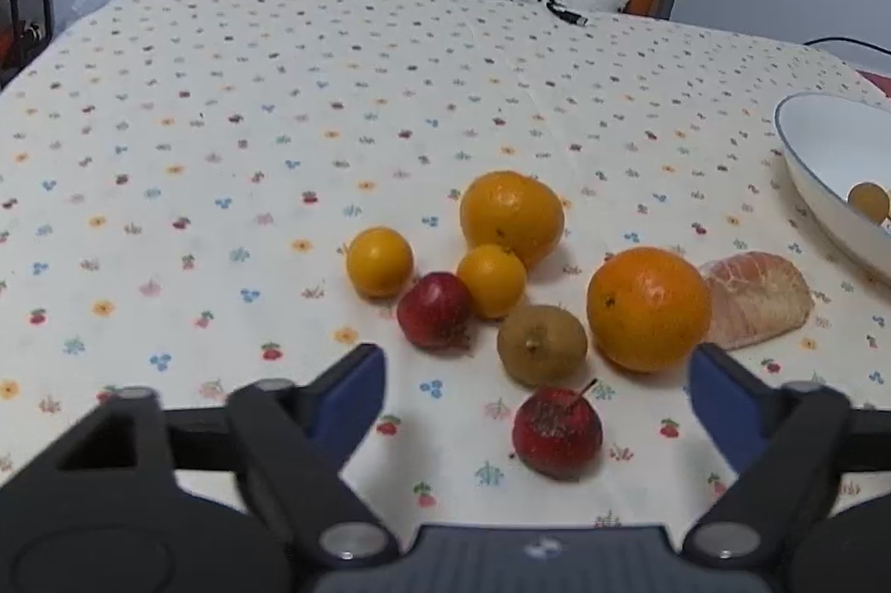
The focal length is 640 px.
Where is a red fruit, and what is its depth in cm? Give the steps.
Position in the image: (555, 433)
Opposite edges: (525, 464), (587, 402)
Apparent size = sqrt((587 - 525)^2 + (464 - 402)^2) = 88 px
Real size ≈ 2.4 cm
Distance = focal length * real size / apparent size = 640 * 2.4 / 88 = 17.5 cm
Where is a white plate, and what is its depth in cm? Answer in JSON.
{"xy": [840, 144], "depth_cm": 37.8}
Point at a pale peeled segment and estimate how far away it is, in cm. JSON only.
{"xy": [760, 294], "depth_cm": 23.7}
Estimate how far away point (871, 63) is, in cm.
113.9
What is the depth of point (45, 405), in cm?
14.1
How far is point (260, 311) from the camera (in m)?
0.197
